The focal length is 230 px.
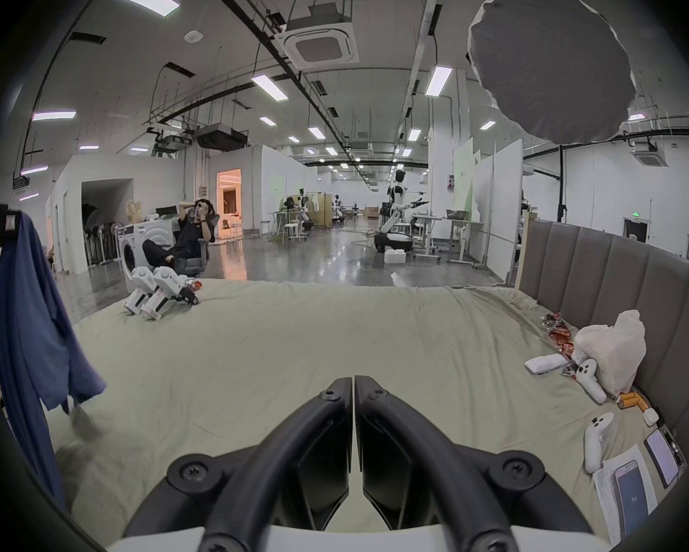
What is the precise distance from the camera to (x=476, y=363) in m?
0.444

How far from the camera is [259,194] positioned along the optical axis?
6.243 meters

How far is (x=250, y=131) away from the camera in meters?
6.005

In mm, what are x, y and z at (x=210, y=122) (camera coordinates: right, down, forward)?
(-4192, -4706, 5106)

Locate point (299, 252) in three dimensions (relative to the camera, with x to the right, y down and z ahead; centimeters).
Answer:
(-86.8, -45.0, 431.6)

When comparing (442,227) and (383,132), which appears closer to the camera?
(442,227)

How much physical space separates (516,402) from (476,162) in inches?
165.77

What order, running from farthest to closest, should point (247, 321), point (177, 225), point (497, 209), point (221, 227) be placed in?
point (221, 227) > point (497, 209) > point (177, 225) > point (247, 321)

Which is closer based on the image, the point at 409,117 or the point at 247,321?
the point at 247,321

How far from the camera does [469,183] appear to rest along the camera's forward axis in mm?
3135

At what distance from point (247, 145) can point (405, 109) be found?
16.478 ft

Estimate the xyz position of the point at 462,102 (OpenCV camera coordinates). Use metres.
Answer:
(3.068, -4.681, 4.300)

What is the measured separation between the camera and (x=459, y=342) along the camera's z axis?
0.534 m

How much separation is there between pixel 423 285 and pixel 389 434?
2.538 meters

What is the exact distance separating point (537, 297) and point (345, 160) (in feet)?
22.627

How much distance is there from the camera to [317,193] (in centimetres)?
655.0

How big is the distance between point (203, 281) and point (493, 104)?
303.01 inches

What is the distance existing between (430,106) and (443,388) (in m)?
6.808

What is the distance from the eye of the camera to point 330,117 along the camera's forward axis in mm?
6181

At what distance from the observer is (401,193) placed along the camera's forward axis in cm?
371.5

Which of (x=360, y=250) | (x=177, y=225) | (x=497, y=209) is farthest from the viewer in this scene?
(x=360, y=250)

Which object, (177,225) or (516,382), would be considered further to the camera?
(177,225)

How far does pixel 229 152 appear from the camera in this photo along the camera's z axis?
6035 millimetres
